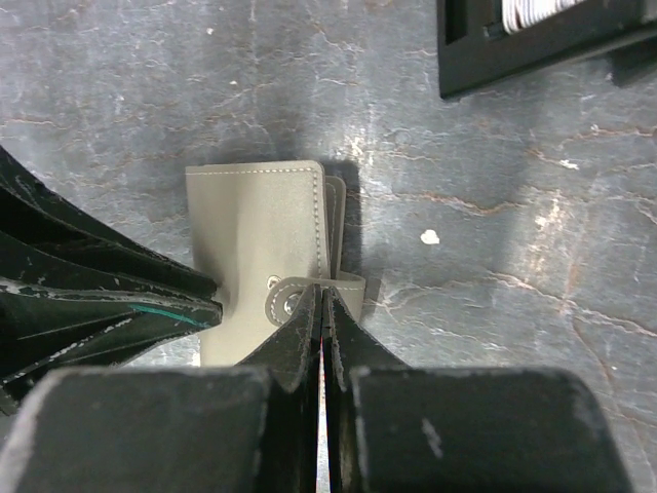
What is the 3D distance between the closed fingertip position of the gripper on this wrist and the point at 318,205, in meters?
0.036

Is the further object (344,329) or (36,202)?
(36,202)

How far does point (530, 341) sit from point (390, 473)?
0.151 metres

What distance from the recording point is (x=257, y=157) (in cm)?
18.7

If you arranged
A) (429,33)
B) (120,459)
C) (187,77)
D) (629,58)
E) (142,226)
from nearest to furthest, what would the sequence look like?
1. (120,459)
2. (629,58)
3. (429,33)
4. (187,77)
5. (142,226)

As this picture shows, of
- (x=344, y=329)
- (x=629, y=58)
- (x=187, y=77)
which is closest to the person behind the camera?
(x=344, y=329)

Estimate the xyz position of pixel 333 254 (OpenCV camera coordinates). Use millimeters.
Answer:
(3, 3, 177)

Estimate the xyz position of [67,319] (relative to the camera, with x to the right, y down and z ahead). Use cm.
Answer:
(-9.3, 2.6, 14.3)

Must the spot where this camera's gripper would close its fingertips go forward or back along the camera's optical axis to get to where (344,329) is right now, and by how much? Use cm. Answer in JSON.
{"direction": "back", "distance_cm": 4.9}

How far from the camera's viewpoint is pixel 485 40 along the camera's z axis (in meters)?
0.103

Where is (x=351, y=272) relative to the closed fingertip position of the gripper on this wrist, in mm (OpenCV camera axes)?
(13, -7, 31)

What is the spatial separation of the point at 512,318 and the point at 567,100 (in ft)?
0.271

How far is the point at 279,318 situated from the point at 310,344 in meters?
0.086

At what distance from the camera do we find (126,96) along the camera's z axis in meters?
0.209

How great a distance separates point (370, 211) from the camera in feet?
0.564

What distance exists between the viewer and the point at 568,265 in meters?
0.148

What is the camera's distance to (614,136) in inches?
5.31

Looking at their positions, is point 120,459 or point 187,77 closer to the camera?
point 120,459

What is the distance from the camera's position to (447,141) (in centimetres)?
15.5

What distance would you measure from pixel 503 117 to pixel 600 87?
0.100ft

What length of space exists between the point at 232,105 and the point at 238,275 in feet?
0.260

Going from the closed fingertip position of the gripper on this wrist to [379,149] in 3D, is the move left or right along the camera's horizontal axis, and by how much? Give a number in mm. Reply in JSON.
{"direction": "right", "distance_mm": 24}

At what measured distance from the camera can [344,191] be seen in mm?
170

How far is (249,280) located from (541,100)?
0.136 meters

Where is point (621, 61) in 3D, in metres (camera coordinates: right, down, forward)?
(0.096, -0.061, 0.129)

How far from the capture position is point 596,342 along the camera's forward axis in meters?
0.149

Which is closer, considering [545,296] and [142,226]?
[545,296]
